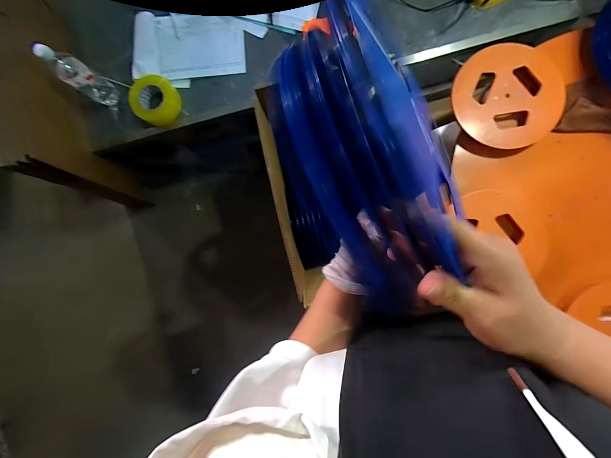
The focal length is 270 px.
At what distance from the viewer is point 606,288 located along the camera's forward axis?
2.296 ft

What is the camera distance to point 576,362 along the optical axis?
189 millimetres

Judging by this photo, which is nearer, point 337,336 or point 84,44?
point 337,336

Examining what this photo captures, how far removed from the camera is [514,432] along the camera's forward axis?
0.496 ft

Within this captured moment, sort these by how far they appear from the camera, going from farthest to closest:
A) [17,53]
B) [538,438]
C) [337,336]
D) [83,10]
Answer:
[83,10]
[17,53]
[337,336]
[538,438]

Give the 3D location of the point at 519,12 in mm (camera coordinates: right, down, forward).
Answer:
(635, -647, 816)

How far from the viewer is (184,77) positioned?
0.84m

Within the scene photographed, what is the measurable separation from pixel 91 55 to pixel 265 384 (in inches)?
47.16

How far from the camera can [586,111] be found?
709 mm

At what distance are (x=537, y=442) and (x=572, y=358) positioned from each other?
80 mm

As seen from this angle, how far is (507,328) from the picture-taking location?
0.599 feet

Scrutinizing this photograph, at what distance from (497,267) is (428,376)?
3.70 inches

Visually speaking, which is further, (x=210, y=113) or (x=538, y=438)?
(x=210, y=113)

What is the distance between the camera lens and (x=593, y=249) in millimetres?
734

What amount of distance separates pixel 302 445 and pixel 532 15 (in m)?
1.22

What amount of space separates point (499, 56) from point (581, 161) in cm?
35.9

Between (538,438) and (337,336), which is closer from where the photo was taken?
(538,438)

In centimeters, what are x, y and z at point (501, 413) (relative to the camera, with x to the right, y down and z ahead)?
(11.6, 11.0, 16.2)

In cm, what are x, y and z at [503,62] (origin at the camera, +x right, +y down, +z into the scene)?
(51.6, -43.6, 71.3)

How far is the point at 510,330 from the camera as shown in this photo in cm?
18.3

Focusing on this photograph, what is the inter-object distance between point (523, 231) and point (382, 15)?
0.74m

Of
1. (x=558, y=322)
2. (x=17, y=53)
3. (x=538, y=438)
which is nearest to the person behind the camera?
(x=538, y=438)

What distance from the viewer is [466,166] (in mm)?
758
